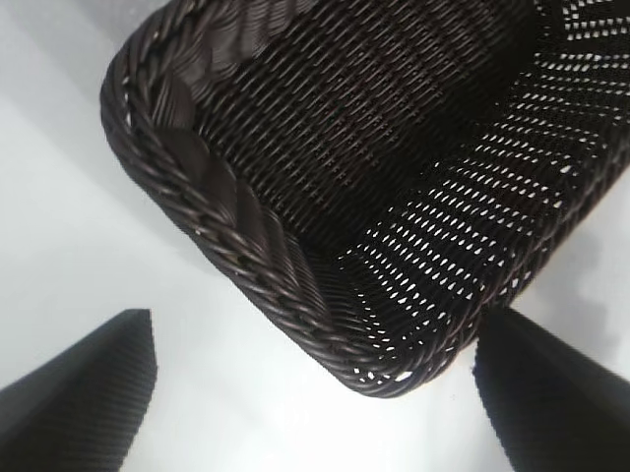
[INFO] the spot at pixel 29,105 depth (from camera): 27.4cm
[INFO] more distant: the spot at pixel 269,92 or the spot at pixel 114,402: the spot at pixel 269,92
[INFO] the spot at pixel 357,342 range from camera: 23.6cm
